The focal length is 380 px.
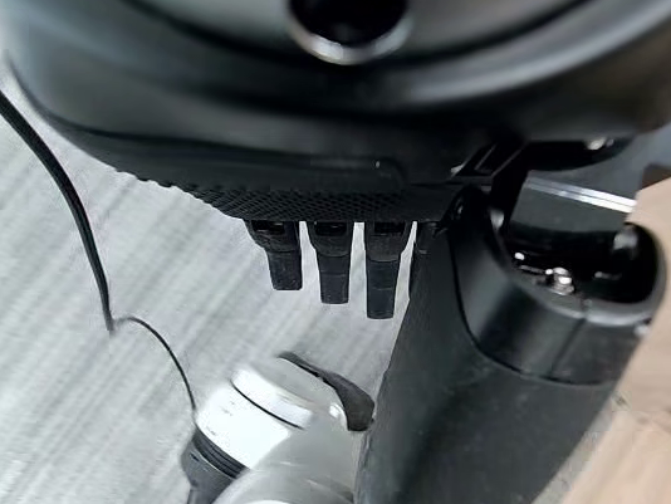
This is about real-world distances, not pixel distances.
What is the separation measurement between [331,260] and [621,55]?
0.119 meters

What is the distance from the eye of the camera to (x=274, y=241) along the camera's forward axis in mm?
139

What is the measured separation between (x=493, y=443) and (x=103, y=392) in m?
0.683

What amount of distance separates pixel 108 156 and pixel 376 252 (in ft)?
0.295

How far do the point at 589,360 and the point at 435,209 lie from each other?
3.9cm

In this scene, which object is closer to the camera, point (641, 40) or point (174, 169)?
point (641, 40)

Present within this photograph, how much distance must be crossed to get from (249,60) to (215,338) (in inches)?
23.83

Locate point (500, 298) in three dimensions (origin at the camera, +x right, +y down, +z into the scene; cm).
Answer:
(2.3, 0.6, 5.1)

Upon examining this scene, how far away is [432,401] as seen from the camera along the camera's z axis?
2.49 inches

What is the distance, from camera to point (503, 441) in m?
0.061

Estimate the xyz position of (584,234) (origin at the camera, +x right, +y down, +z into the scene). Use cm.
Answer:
(3.8, -0.3, 5.5)

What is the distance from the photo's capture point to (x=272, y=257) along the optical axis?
156 mm

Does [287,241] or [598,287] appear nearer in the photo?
[598,287]

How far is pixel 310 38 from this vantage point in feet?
0.162

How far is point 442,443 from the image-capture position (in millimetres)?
65

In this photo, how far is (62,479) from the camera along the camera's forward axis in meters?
0.587

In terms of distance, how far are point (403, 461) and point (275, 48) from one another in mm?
76

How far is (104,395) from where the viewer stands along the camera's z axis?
599 millimetres

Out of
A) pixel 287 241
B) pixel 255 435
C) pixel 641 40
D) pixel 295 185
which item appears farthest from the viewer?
pixel 255 435

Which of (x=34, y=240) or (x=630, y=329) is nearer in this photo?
(x=630, y=329)

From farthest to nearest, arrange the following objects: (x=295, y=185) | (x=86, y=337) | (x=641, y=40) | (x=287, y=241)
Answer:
(x=86, y=337)
(x=287, y=241)
(x=295, y=185)
(x=641, y=40)

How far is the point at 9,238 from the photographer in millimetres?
615

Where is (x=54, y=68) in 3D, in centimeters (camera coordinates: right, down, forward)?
(-3.8, -2.5, 5.7)
